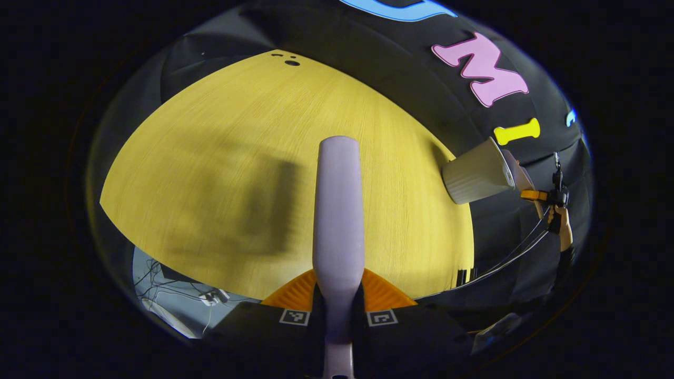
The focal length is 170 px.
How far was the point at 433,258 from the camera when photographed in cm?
36.2

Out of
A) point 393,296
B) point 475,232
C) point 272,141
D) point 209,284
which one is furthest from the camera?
point 475,232

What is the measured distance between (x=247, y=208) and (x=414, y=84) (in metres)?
0.714

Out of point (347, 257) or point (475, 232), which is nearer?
point (347, 257)

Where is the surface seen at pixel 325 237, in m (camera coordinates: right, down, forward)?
(-0.007, 0.033, 0.107)

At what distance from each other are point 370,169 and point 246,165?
0.240 m

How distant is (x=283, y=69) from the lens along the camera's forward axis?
0.343m

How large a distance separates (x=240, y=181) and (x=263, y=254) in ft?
0.378

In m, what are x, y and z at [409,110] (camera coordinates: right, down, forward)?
(0.320, -0.408, 0.609)

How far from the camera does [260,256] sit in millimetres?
183

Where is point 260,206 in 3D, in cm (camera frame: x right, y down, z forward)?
(-10.2, 2.1, 20.8)

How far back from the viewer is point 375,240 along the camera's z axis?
0.934 feet

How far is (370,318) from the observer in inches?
2.37

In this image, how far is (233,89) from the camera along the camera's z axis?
242 mm

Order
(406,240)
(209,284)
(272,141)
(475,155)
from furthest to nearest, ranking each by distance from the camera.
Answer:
(475,155), (406,240), (272,141), (209,284)

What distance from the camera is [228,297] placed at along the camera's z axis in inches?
23.05

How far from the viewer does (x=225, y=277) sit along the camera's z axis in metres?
0.147

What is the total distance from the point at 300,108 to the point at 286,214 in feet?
0.835

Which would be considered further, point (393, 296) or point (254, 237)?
point (254, 237)

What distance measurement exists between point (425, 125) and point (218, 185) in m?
0.826

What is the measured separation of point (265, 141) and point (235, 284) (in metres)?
0.242

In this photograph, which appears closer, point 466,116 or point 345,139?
point 345,139

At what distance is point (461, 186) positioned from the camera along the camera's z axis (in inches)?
19.51
